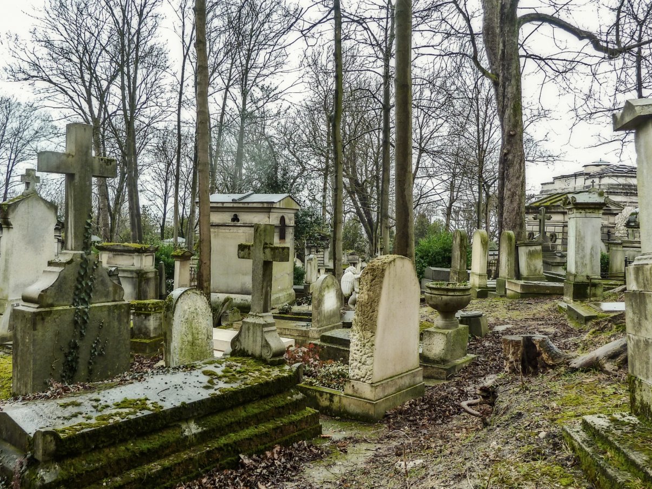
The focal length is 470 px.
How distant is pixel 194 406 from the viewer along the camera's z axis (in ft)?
11.7

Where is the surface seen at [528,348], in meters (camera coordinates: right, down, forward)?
(2.14, 1.09, 5.01)

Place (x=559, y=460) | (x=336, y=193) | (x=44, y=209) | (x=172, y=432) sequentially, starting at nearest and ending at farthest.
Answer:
(x=559, y=460) → (x=172, y=432) → (x=44, y=209) → (x=336, y=193)

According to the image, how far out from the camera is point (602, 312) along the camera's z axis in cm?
805

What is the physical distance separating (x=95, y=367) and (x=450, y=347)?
15.0 ft

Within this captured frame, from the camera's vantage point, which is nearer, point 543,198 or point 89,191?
point 89,191

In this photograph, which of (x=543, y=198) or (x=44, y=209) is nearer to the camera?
(x=44, y=209)

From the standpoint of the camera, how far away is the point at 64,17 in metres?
18.6

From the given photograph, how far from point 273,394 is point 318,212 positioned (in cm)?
1868

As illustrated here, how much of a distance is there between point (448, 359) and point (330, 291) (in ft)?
9.37

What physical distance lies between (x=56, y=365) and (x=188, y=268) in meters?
8.32

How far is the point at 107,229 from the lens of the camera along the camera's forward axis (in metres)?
22.3

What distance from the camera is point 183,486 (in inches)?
127

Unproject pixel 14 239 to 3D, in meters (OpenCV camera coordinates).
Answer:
(-5.78, -0.10, 8.68)

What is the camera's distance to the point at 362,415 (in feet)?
16.8

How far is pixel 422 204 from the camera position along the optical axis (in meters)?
22.1

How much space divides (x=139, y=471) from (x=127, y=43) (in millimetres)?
21217

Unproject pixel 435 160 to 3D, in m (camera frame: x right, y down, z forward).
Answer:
(4.84, -3.74, 20.94)

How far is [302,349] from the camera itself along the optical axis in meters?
7.56

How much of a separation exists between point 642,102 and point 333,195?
423 inches

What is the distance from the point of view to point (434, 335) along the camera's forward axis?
6.83m

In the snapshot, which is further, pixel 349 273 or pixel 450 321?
pixel 349 273

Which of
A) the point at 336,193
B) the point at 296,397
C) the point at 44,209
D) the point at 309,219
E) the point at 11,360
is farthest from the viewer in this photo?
the point at 309,219
